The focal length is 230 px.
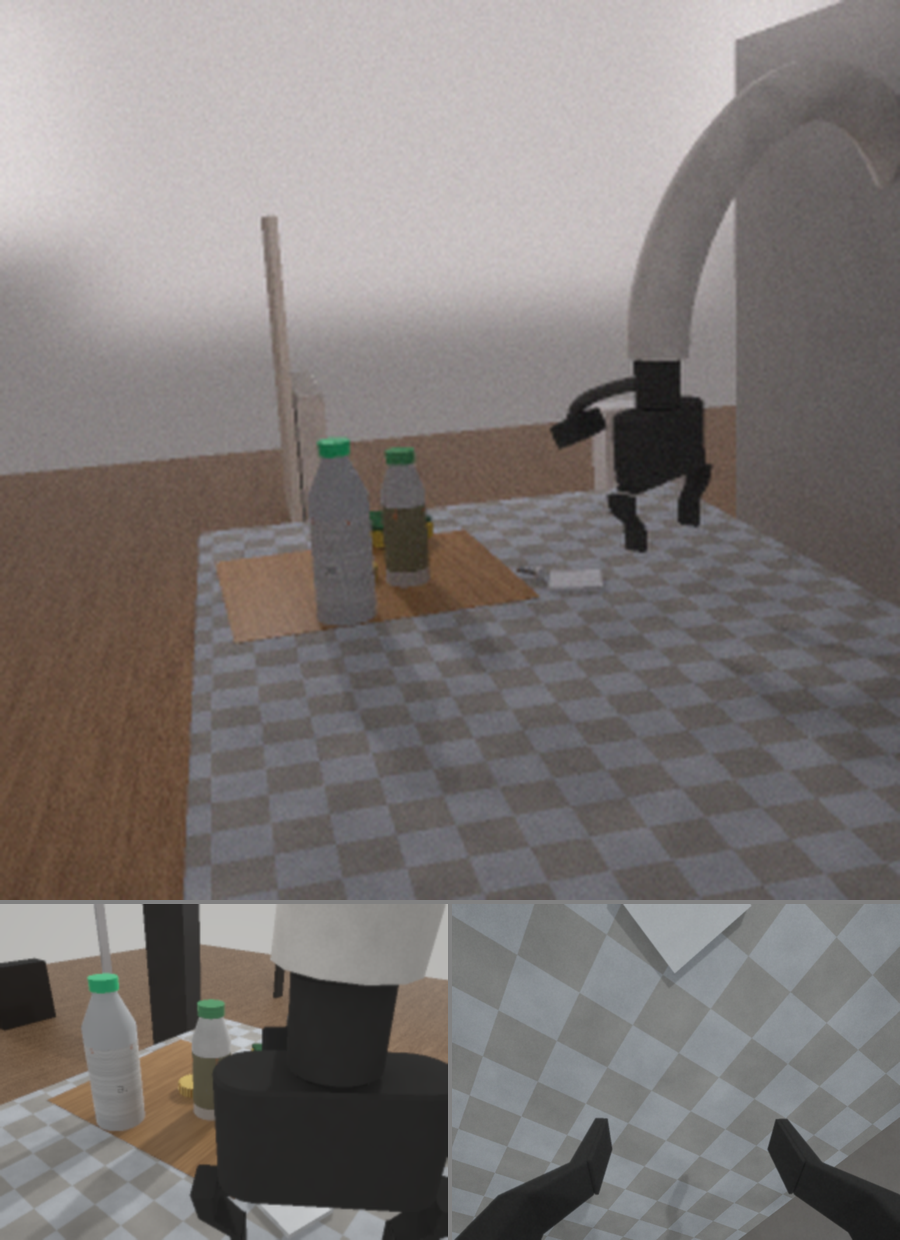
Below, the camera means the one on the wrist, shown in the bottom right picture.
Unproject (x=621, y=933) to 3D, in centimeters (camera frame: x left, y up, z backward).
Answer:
(3.0, 7.8, -12.8)

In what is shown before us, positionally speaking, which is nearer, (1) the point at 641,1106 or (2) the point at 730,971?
(2) the point at 730,971

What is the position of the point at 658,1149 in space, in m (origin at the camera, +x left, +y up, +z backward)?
(0.016, -0.069, -0.204)

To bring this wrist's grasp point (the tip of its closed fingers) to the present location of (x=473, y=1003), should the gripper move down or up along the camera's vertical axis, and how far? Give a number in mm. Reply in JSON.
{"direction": "up", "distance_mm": 72}

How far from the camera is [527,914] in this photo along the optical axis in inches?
4.78

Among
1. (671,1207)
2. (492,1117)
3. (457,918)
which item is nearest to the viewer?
(457,918)

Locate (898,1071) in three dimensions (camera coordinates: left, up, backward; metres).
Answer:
(-0.176, 0.001, -0.181)

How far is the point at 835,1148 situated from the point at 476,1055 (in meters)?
0.305

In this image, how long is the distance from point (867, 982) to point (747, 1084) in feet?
0.331

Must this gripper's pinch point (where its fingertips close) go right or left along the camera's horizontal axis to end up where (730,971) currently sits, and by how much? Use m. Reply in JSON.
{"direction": "right", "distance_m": 0.026}

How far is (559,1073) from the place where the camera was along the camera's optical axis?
165 millimetres

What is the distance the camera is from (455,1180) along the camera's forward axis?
8.14 inches

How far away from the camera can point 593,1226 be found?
0.250m

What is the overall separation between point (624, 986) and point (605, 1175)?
0.171 metres

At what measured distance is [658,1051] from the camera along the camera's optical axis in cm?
16.1

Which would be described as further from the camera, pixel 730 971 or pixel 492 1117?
pixel 492 1117

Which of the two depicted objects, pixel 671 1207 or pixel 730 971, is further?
pixel 671 1207

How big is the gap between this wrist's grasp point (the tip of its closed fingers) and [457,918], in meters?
0.166

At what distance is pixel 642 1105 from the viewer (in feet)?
0.595

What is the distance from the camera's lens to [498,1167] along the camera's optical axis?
0.203m

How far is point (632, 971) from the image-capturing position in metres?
0.137

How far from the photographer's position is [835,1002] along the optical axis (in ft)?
0.501

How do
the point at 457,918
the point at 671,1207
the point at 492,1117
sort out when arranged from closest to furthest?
the point at 457,918 < the point at 492,1117 < the point at 671,1207

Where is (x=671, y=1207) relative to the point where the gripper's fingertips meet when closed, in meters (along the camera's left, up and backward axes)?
(0.012, -0.114, -0.132)

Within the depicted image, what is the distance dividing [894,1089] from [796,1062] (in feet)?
0.310

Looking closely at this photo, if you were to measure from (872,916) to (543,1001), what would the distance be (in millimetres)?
200

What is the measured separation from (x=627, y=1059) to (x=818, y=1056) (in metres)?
0.142
